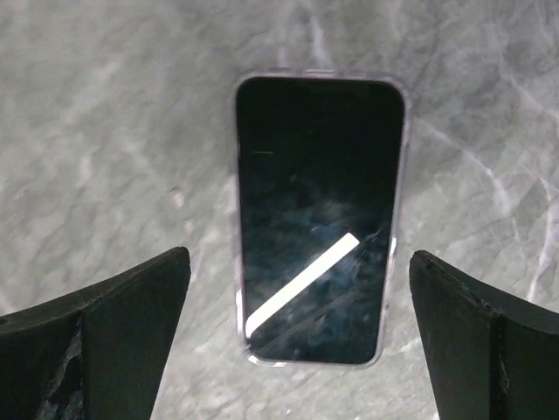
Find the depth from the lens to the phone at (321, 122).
About 16.0 cm.

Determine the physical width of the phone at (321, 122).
7.5 cm or so.

